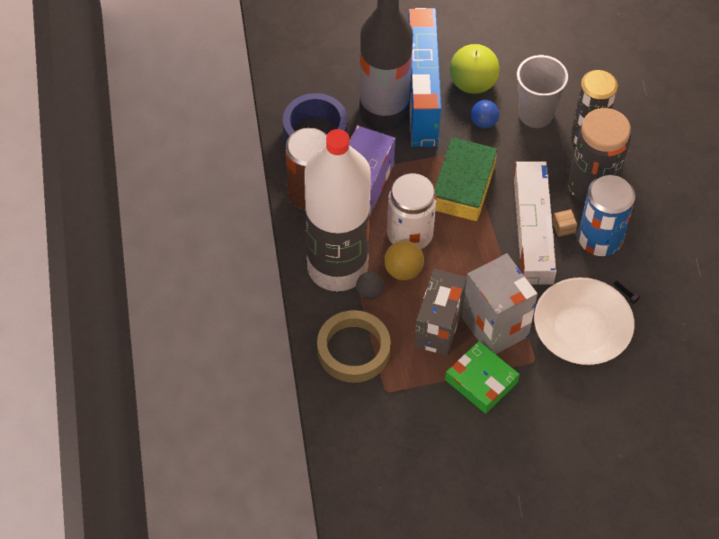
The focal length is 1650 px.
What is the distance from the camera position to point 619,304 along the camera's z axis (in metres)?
2.343

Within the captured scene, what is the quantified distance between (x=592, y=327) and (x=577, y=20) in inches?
22.27

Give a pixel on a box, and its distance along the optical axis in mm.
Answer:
(439,312), 2264 mm

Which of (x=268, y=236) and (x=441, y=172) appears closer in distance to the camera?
(x=441, y=172)

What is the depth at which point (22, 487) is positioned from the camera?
2880mm

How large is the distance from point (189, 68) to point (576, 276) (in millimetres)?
1249

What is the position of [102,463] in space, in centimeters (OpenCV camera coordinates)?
(-32.1, 24.3, 207.0)

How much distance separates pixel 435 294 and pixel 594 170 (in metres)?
0.307

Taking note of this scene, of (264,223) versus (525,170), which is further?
(264,223)

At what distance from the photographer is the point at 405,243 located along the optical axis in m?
2.348

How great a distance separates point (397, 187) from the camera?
232.8cm

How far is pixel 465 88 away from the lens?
252.6 centimetres

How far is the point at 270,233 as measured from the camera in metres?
3.159

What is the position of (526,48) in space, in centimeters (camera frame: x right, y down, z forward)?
(26.3, -34.8, 260.7)

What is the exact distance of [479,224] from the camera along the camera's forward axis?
2.431 meters

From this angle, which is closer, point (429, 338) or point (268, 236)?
point (429, 338)

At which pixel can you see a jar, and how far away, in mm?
(599,149), 2335 mm

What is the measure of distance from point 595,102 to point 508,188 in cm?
18.3

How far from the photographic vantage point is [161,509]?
2861 millimetres
